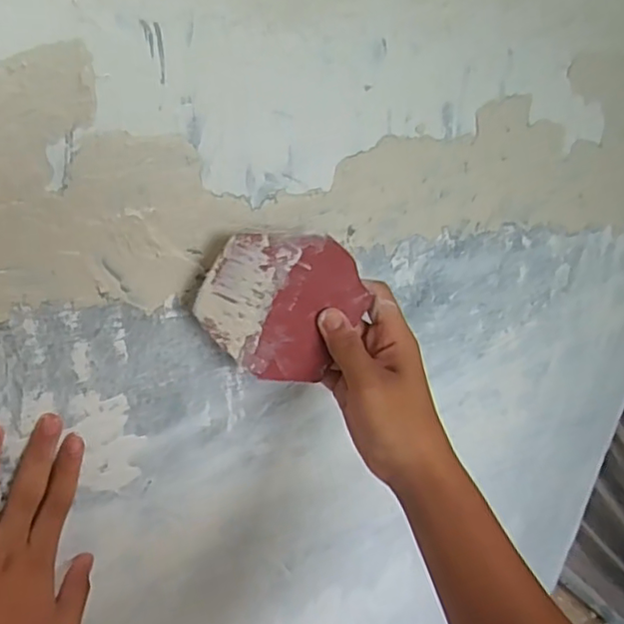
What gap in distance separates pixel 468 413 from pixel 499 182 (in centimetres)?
25.2

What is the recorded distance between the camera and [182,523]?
46.7 centimetres

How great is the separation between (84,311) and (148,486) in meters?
0.153

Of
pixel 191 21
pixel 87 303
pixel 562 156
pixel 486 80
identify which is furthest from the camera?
pixel 562 156

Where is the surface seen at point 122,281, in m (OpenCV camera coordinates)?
(-0.111, -0.018, 0.344)

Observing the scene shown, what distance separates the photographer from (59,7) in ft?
0.875

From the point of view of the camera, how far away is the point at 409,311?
0.511 metres

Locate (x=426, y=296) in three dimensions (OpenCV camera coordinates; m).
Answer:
(0.099, -0.014, 0.516)

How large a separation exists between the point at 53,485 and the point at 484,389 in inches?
17.29

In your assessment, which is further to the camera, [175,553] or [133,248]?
[175,553]

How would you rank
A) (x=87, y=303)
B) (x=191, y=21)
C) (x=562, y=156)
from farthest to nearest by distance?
1. (x=562, y=156)
2. (x=87, y=303)
3. (x=191, y=21)

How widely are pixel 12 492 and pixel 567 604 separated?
153.9 cm

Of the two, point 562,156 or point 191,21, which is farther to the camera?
point 562,156

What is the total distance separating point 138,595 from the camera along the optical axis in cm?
46.8

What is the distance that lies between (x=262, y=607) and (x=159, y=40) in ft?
1.667

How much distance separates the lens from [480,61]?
0.436 metres

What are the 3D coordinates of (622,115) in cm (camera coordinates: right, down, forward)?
(28.9, -18.4, 56.5)

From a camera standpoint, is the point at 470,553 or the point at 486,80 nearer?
the point at 470,553

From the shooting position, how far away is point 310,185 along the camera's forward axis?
0.394m

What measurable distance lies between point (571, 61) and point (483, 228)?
0.148m

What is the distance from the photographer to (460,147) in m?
0.462

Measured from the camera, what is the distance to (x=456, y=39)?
0.415 m

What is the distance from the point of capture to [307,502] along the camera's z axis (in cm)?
54.1
